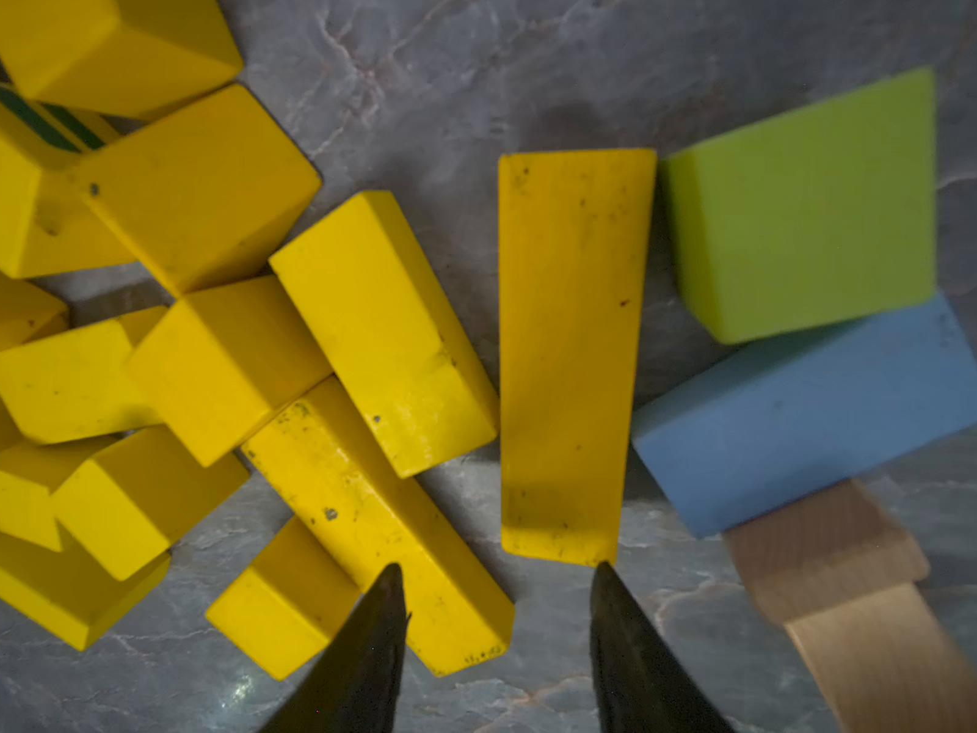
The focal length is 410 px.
How is the tan arch positioned relative to the camera? Give its x, y, z in cm, where the axes are x forward, y right, z down.

(7.7, 6.4, 3.7)

